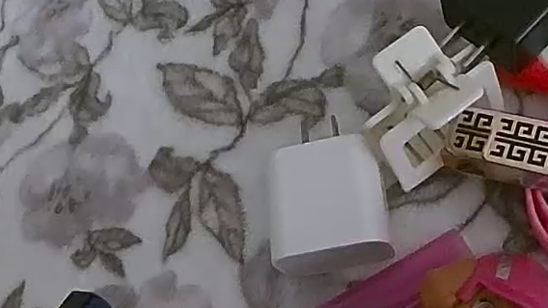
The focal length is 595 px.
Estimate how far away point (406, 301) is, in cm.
19.6
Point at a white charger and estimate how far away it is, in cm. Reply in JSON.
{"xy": [327, 210], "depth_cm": 19.9}
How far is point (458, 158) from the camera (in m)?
0.201
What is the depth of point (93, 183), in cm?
25.5
